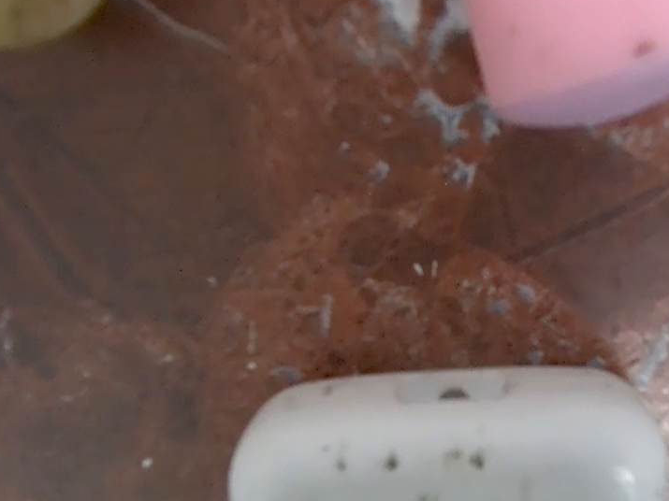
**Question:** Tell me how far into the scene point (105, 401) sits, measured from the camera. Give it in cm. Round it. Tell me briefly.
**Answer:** Point (105, 401) lies at roughly 9 cm from the camera.

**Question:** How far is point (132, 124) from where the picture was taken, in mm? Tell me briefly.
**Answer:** Point (132, 124) has a depth from the camera of 84 mm.

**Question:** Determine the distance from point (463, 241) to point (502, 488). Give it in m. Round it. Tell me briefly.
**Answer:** The direct distance between point (463, 241) and point (502, 488) works out to 0.03 m.

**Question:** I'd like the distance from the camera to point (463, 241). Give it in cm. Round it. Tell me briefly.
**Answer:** Along the camera's viewing axis, point (463, 241) is 8 cm out.

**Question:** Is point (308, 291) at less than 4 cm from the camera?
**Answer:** No.

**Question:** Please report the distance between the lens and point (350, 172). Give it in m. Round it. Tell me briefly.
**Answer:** Measured from the camera, point (350, 172) is 0.08 m away.

